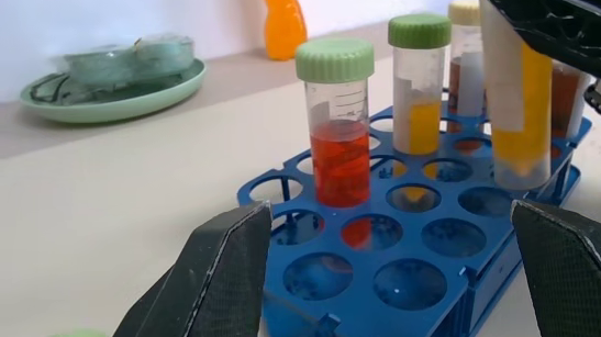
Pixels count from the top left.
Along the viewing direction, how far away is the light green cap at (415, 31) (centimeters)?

The light green cap at (415, 31) sits about 22.0 centimeters away.

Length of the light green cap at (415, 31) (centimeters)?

3.3 centimeters or so.

